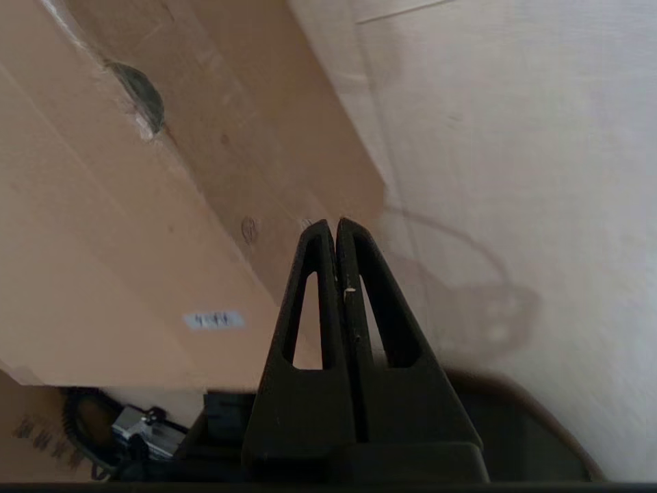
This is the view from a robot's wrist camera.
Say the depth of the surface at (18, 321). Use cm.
28.5 cm
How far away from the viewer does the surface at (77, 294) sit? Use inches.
9.1 in
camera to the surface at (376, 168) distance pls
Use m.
0.327 m
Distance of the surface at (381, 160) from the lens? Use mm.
321 mm
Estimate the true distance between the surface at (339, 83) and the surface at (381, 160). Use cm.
6.3 cm
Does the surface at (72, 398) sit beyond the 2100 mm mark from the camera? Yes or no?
No
